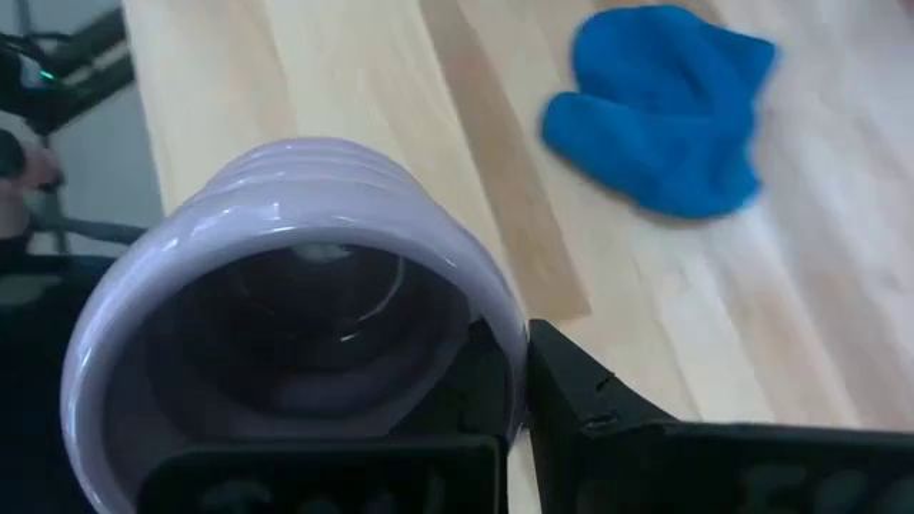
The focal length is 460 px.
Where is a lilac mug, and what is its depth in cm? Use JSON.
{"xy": [202, 330], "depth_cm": 12.8}
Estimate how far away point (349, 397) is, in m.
0.14
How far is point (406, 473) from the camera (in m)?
0.04
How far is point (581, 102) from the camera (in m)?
0.34
